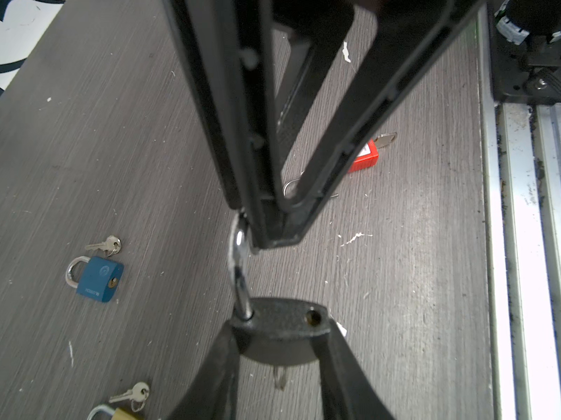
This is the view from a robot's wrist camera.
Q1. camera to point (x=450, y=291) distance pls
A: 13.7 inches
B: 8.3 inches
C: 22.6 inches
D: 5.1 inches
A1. B

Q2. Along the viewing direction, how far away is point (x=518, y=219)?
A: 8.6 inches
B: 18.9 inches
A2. A

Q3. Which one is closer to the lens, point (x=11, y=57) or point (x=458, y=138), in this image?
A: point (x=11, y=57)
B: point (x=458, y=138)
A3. B

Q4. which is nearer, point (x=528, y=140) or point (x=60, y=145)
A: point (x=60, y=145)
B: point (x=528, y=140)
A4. B

